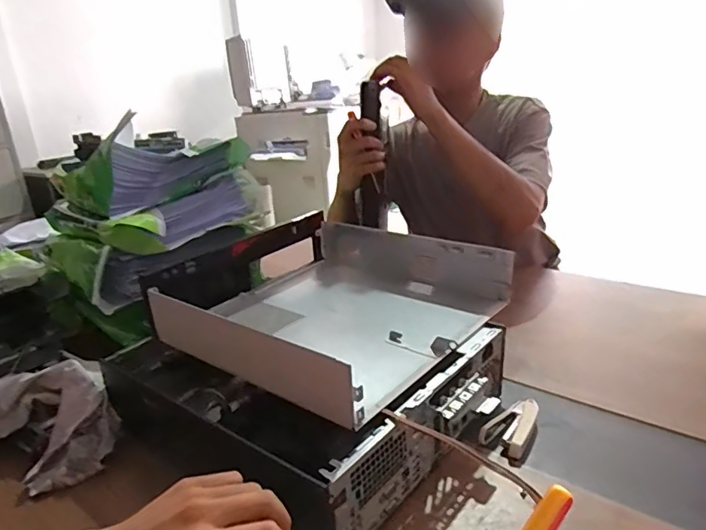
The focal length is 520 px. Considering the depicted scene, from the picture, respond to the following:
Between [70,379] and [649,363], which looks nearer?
[70,379]

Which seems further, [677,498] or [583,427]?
[583,427]

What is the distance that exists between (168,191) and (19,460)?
428 mm

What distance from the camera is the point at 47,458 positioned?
572 mm

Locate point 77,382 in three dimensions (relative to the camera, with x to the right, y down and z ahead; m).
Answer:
(-0.351, 0.149, 0.634)

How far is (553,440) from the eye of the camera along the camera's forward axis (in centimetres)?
58.8

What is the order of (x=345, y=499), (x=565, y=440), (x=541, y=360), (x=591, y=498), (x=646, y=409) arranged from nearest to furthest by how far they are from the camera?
(x=345, y=499), (x=591, y=498), (x=565, y=440), (x=646, y=409), (x=541, y=360)

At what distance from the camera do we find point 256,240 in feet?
2.473

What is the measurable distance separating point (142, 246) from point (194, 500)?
490mm

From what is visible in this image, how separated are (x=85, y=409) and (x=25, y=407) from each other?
8.9cm

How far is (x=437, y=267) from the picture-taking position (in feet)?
2.577

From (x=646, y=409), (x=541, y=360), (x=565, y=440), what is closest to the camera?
(x=565, y=440)

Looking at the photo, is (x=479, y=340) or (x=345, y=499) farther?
(x=479, y=340)

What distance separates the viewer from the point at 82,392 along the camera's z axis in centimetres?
63.2

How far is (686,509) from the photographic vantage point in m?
0.489

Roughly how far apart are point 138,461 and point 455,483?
0.363m

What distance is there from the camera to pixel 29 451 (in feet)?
1.947

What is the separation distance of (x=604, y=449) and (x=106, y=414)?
59.5 centimetres

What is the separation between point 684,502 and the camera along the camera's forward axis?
0.495 metres

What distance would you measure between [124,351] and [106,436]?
106 millimetres

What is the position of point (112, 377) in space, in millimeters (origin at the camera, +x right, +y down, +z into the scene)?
(-304, 142, 631)

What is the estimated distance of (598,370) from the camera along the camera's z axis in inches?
29.37

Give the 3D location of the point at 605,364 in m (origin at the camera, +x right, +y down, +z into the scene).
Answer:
(0.358, 0.143, 0.750)
